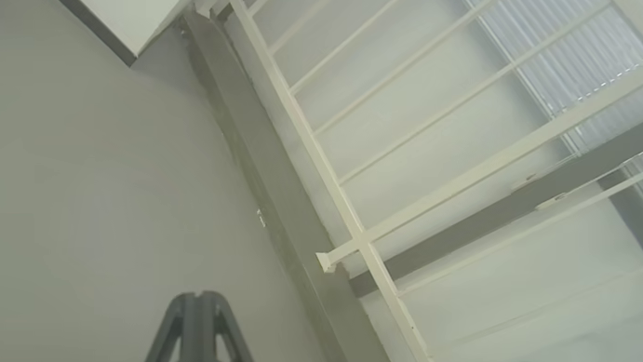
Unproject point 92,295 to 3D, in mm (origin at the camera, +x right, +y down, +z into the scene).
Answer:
(-440, 218, 799)

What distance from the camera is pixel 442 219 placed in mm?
1432

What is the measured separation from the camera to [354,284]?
56.75 inches

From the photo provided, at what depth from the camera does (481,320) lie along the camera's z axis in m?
1.375

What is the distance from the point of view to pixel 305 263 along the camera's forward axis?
137.1 cm

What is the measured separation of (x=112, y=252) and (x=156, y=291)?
13.3 cm

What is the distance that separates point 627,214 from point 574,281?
20.1cm

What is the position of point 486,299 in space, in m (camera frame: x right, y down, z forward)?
(0.460, 0.339, 1.376)

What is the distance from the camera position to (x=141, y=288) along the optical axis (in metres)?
0.918

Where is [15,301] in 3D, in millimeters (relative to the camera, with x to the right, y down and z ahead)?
(-514, 197, 663)

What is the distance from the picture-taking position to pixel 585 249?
131.4cm

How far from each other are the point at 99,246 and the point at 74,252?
65 mm

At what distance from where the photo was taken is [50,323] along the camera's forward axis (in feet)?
2.264

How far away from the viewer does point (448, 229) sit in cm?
141.8

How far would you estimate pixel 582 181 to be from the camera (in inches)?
51.92
